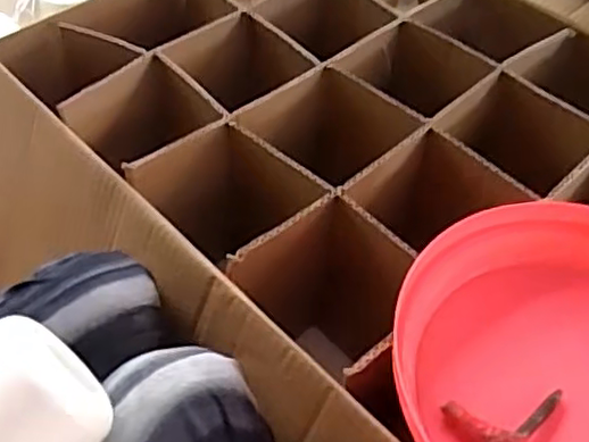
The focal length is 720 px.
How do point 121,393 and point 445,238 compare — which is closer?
point 121,393

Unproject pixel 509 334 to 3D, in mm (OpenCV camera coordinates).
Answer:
(136, 70, 475)

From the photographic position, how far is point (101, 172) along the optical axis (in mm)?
553

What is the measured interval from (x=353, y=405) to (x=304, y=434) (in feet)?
0.14

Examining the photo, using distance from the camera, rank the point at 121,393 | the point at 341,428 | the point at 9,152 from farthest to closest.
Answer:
the point at 9,152, the point at 341,428, the point at 121,393

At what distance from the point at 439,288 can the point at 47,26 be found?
1.449 feet

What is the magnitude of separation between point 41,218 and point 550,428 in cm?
42.0

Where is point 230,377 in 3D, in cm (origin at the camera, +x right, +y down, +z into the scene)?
(-3.8, 8.9, 42.4)

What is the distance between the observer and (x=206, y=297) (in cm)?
50.4

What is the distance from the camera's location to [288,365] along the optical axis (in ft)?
1.53

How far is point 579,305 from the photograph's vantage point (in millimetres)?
486

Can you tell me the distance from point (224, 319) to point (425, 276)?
139 mm

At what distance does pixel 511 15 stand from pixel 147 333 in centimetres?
50.6

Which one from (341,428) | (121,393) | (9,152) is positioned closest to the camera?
(121,393)

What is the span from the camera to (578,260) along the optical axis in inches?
19.59

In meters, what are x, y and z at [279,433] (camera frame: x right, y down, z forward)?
(-0.011, 0.134, 0.476)

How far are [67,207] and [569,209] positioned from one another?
38.1 centimetres

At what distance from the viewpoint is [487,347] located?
46.9 centimetres

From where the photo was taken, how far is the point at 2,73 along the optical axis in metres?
0.62

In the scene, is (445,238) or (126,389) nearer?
(126,389)

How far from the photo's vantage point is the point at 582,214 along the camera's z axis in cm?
48.8

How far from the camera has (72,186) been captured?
57.8 centimetres
